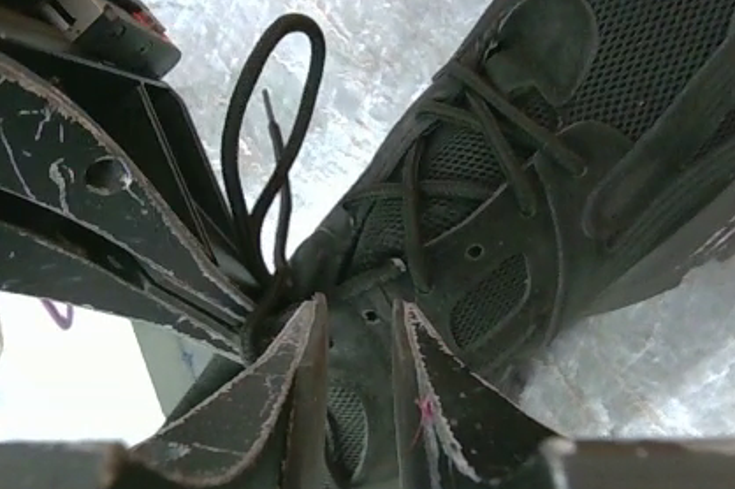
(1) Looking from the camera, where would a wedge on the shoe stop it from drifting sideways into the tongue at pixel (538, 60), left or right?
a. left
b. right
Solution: a
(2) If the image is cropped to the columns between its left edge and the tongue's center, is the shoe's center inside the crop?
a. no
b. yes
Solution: a
